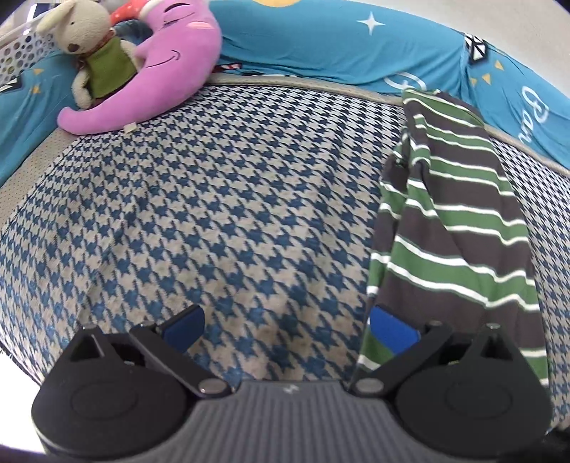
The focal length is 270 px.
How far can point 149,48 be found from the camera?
0.925ft

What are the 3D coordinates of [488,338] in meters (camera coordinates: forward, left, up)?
(0.074, -0.074, -0.035)

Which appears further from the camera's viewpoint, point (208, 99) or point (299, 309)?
point (208, 99)

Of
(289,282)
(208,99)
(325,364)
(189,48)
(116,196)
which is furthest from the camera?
(208,99)

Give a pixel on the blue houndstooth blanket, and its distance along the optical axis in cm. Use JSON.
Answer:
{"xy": [214, 214], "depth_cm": 23.0}

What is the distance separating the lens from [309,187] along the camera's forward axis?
0.25m

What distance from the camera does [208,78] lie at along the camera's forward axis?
0.40 meters

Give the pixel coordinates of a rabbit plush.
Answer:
(96, 53)

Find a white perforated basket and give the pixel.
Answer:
[18,50]

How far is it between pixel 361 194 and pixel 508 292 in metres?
0.17

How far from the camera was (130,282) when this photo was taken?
18.0 cm

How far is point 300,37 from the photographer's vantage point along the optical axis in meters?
0.37

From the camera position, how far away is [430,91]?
36.4cm

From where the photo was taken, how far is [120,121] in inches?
11.68

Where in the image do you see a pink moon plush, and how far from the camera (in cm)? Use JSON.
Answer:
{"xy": [164, 68], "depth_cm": 28.0}

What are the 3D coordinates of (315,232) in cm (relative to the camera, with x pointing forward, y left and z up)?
(21.3, -2.0, 1.0)

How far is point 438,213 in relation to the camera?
0.751 feet

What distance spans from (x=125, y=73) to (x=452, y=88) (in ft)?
1.90

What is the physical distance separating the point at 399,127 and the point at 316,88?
160 mm

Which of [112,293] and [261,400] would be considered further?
[112,293]

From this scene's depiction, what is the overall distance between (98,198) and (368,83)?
1.472ft
